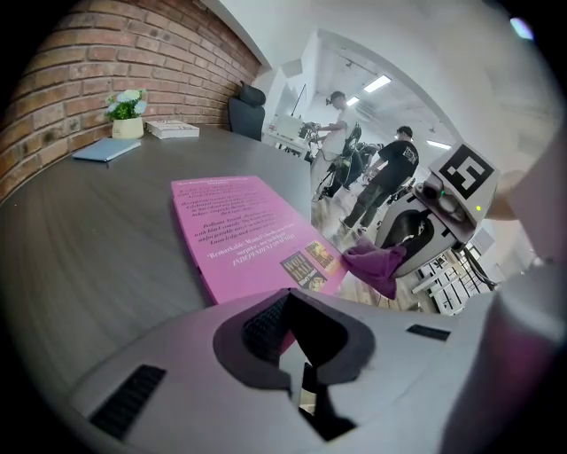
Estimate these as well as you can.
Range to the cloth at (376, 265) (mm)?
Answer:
133 mm
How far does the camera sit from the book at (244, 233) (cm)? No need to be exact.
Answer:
14 cm
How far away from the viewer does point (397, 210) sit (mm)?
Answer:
162 mm
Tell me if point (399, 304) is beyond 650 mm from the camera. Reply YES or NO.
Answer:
YES
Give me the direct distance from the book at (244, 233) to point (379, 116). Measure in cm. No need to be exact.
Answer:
542 cm
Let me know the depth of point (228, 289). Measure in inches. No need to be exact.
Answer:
4 in
